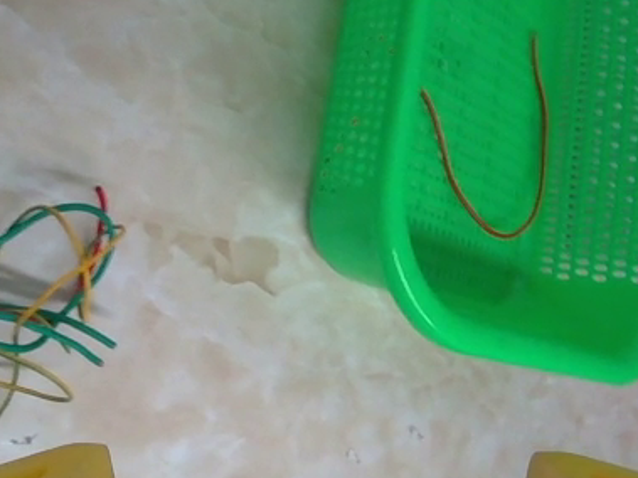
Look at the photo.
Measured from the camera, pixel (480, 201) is 44.5 cm away.
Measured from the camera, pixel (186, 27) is 31.4 cm away.
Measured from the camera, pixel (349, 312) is 37.4 cm away.
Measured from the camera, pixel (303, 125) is 35.7 cm away.
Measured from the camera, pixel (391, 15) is 30.9 cm away.
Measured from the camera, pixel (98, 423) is 28.0 cm away.
